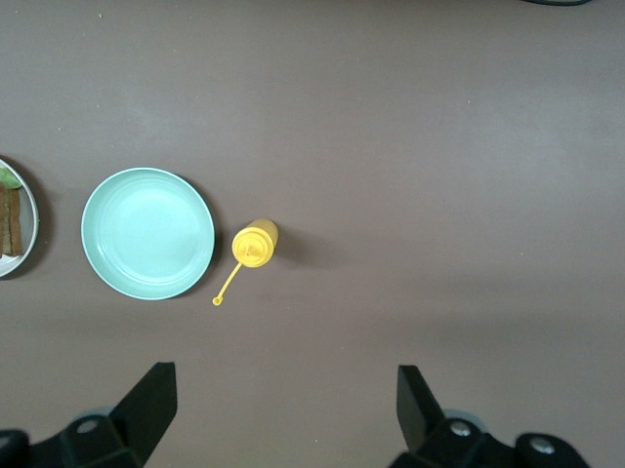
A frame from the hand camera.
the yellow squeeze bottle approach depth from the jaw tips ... 27.2 cm
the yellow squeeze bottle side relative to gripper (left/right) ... left
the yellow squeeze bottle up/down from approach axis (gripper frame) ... up: 2.0 cm
